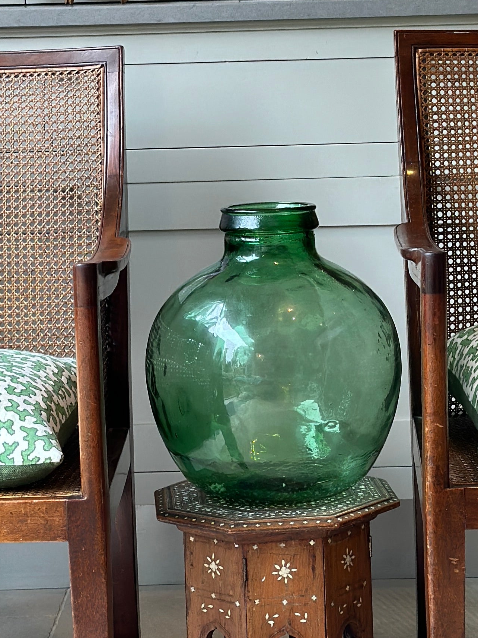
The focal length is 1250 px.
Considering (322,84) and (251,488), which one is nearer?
(251,488)

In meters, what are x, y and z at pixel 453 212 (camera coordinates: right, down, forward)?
(0.32, -0.16, 1.86)

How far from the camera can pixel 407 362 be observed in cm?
224

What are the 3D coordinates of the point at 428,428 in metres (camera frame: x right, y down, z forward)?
(0.21, 0.12, 1.43)

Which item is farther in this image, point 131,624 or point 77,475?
point 131,624

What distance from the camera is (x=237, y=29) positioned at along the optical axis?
2.08 metres

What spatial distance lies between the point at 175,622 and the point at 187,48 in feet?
3.14

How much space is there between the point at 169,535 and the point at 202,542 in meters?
0.70

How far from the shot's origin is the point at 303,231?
1607mm

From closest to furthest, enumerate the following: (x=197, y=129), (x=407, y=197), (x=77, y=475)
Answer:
(x=77, y=475), (x=407, y=197), (x=197, y=129)

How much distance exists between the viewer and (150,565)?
91.1 inches

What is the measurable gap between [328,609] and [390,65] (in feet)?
3.07

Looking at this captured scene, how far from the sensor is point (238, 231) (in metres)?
1.60

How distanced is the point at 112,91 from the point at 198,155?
0.33 metres

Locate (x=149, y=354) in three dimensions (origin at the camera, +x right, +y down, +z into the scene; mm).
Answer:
(-116, 45, 1643)

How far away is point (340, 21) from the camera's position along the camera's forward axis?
2066 millimetres

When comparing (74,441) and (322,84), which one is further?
(322,84)

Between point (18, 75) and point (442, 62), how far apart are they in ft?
2.09

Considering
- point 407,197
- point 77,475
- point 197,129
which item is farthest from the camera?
point 197,129

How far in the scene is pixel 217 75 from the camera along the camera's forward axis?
6.87ft

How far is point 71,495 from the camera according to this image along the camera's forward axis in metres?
1.44

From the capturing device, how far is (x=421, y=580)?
1.90 metres

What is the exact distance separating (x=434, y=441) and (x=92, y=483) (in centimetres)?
39
